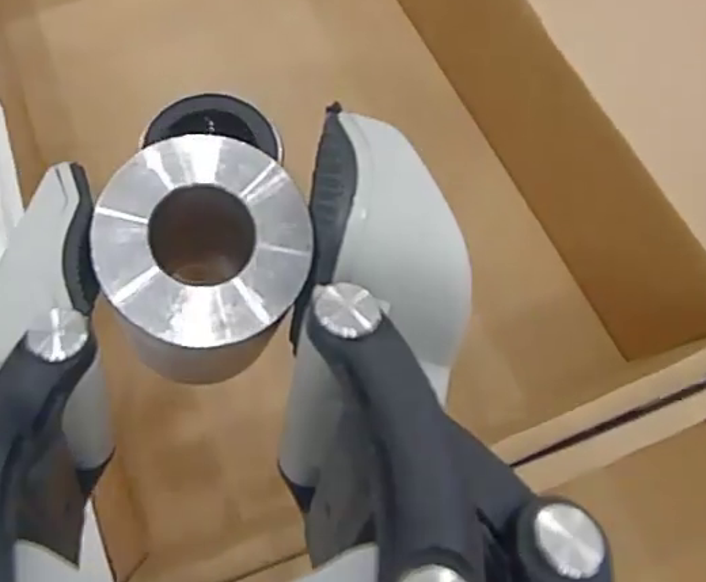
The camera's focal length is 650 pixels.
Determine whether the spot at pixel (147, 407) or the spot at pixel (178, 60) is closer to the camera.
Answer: the spot at pixel (147, 407)
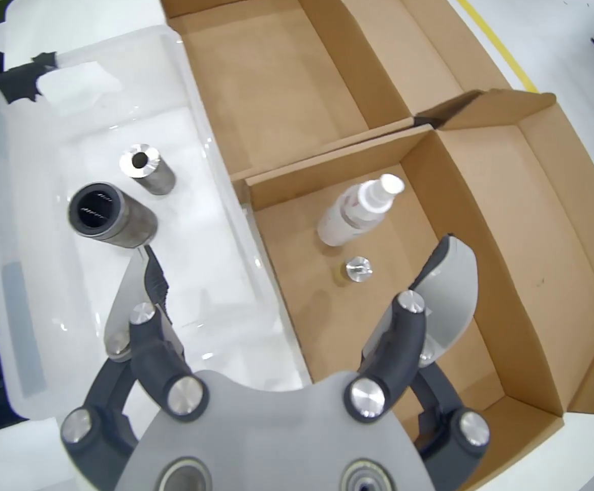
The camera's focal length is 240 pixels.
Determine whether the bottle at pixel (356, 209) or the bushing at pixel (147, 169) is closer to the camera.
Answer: the bottle
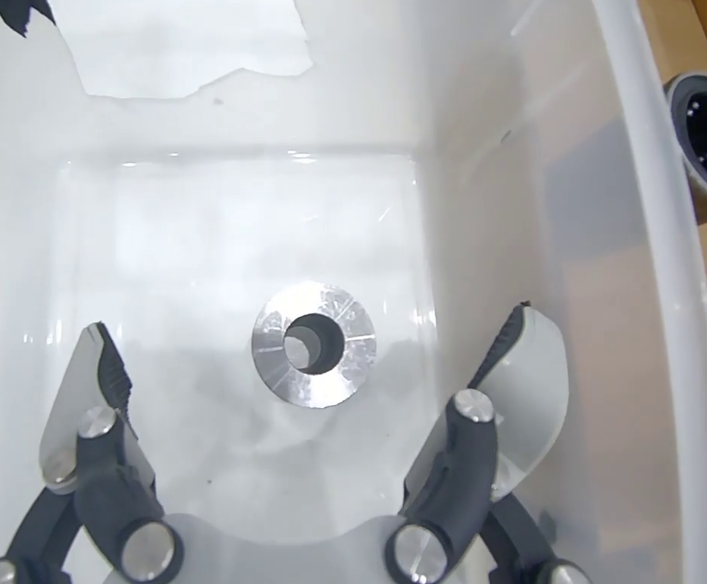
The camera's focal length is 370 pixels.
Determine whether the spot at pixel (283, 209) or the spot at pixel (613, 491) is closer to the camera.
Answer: the spot at pixel (613, 491)
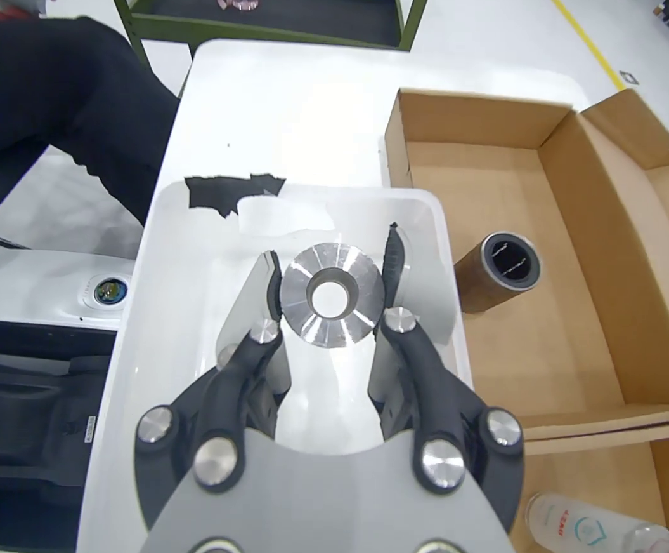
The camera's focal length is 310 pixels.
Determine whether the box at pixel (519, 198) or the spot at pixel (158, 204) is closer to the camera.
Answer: the spot at pixel (158, 204)
